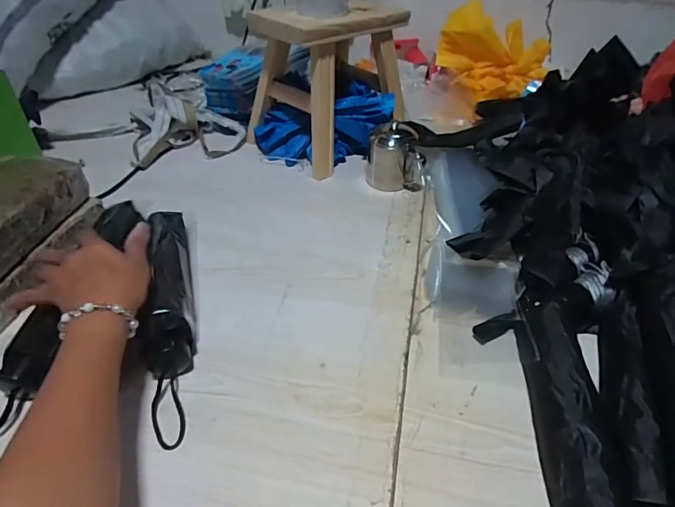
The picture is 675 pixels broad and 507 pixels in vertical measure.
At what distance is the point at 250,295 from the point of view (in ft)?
1.69

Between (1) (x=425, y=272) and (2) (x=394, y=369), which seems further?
(1) (x=425, y=272)

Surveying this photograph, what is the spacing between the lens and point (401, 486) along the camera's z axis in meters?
0.35

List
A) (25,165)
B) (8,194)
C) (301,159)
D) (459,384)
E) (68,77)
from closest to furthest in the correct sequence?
(459,384) < (8,194) < (25,165) < (301,159) < (68,77)

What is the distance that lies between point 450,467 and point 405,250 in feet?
0.96

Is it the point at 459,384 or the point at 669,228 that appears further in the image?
the point at 669,228

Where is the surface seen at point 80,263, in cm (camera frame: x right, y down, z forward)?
(-23.5, 0.9, 39.0)

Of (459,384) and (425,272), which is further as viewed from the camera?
(425,272)

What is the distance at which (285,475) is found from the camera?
14.04 inches

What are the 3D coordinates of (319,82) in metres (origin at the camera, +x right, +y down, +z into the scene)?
(-0.028, -0.268, 0.664)

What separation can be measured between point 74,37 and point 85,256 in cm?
76.6

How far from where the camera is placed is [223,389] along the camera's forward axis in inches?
16.38

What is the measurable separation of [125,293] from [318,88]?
1.446 feet

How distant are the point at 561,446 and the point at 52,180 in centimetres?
60.3

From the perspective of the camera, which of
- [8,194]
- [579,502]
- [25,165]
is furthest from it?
[25,165]

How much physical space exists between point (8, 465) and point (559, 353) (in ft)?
1.43

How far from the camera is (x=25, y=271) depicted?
1.568 ft

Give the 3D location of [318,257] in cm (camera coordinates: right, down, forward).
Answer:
(-2.5, 0.6, 56.9)

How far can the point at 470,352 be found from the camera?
46.1 centimetres

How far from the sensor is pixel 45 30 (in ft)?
2.69

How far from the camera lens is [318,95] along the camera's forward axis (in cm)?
67.2

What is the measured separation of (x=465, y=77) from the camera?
92.9 cm

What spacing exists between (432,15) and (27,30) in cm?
85.2
